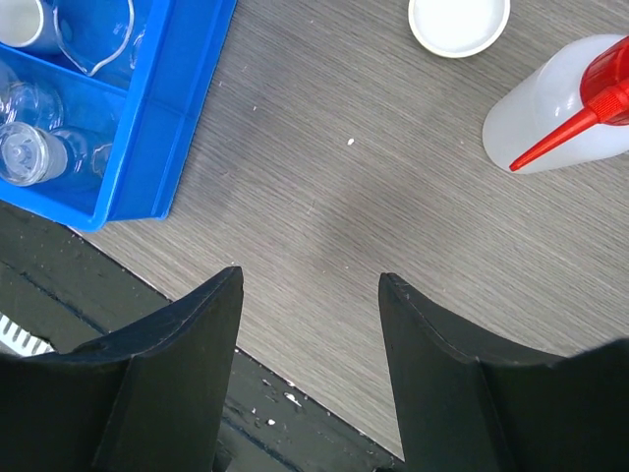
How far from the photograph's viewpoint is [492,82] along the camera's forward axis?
277 millimetres

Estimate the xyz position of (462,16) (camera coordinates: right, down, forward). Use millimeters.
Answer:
(102, -153, 266)

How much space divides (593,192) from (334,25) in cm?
22.6

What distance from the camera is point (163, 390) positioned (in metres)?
0.07

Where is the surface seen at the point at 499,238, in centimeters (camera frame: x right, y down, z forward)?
(13.7, 0.2, 28.5)

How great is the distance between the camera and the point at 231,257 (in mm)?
316

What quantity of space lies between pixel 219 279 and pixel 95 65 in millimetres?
279

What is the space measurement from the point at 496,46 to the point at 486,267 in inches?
6.35

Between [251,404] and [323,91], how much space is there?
0.859 feet

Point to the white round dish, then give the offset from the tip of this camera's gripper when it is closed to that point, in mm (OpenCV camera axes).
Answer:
(458,22), offset (102, -167, 117)

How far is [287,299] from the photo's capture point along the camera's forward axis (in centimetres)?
31.2

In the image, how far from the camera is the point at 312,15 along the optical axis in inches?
11.49

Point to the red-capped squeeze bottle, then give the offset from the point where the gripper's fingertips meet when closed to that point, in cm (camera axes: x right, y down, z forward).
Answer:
(555, 103), offset (11.5, -8.0, 2.9)

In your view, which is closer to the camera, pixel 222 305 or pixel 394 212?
pixel 222 305

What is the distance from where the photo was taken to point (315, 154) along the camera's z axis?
0.30 m

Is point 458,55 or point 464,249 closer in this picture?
point 458,55

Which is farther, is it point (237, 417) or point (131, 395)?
point (237, 417)

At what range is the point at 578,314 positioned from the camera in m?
0.28

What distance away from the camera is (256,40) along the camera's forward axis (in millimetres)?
299
